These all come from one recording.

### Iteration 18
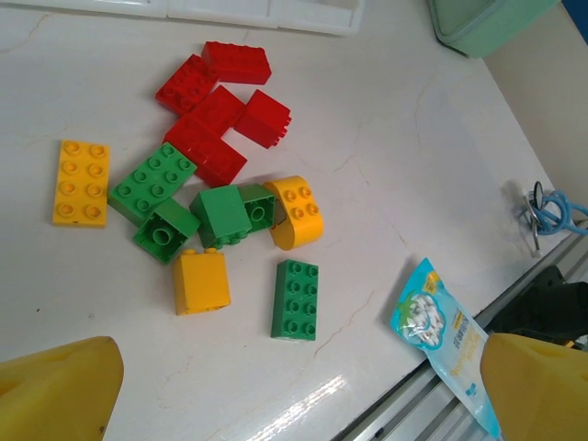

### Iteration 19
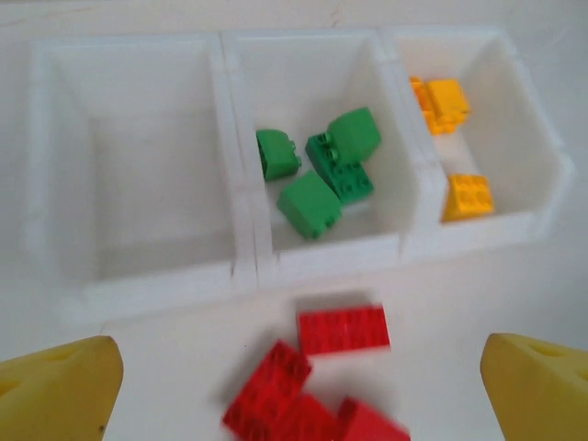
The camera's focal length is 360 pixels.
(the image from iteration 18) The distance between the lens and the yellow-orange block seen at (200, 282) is 25 cm.

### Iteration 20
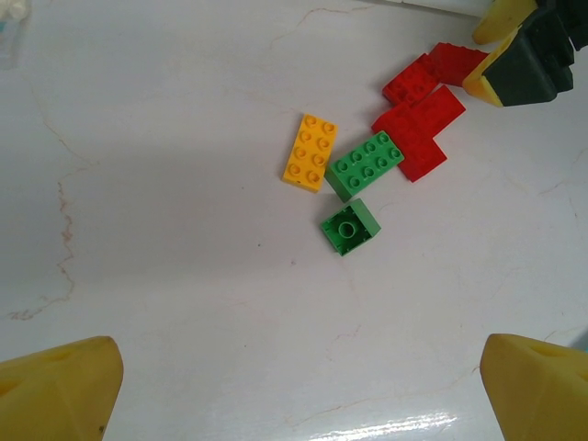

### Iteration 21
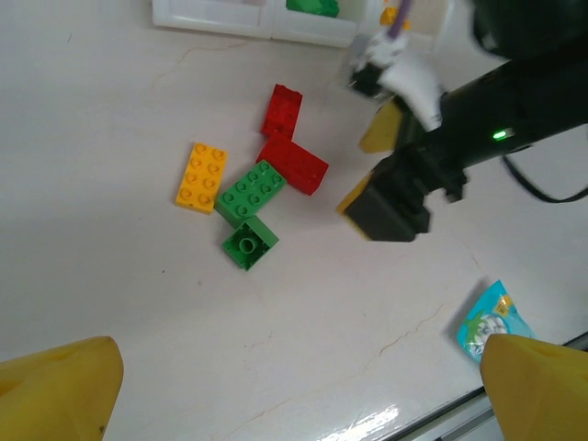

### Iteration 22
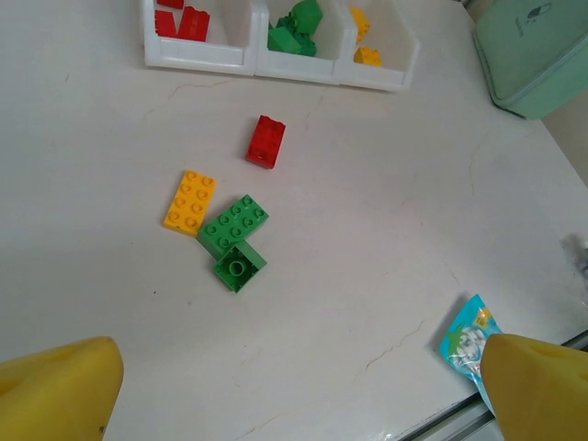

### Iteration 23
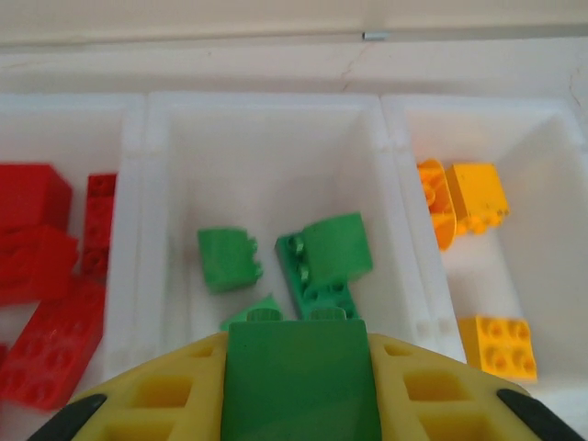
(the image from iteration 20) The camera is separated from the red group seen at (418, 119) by 32 cm.
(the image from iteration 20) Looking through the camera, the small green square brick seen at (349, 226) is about 29 cm away.
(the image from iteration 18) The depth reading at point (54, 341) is 22 cm.
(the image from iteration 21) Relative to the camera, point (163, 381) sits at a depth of 26 cm.
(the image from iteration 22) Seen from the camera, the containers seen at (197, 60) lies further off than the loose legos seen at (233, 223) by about 6 cm.
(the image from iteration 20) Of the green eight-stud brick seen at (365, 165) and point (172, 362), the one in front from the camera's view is point (172, 362).
